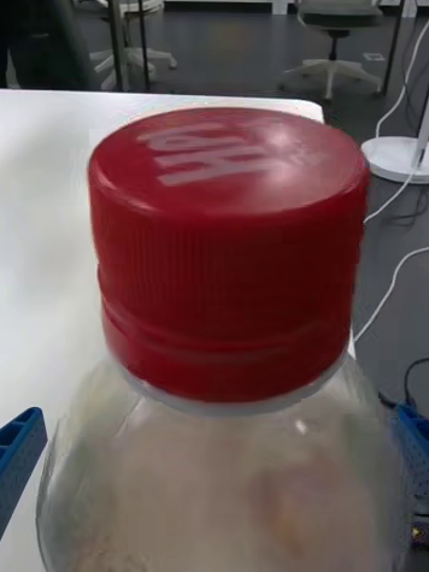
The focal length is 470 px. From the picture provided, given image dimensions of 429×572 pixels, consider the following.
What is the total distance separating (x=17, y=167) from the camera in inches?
21.45

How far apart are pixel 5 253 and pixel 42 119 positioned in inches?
13.30

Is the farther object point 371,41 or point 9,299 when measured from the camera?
point 371,41

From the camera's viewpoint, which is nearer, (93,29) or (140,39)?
(140,39)

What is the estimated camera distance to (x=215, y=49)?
4069 millimetres

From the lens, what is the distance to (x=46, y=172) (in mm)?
535

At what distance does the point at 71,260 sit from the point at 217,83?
128.65 inches

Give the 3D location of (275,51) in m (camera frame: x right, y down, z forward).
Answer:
(0.515, -1.987, 3.978)

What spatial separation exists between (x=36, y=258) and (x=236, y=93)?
306.0 centimetres

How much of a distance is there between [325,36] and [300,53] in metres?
0.665

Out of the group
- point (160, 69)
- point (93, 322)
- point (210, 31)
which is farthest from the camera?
point (210, 31)

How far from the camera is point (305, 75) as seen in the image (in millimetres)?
3405

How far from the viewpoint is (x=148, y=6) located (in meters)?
3.119

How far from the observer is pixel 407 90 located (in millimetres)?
3057

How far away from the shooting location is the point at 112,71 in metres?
2.938

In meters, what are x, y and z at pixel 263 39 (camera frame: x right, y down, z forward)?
(0.450, -2.275, 4.332)

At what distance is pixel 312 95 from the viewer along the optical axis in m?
3.083

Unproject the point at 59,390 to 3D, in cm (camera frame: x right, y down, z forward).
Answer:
(-9.4, 6.4, 29.0)

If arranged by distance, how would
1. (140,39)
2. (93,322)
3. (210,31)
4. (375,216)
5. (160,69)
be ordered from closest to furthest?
(93,322) < (375,216) < (140,39) < (160,69) < (210,31)

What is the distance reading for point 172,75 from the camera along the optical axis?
11.578 ft

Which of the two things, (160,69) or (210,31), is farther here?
(210,31)

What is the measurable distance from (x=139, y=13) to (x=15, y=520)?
3.284 metres

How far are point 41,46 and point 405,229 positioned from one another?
137.8cm
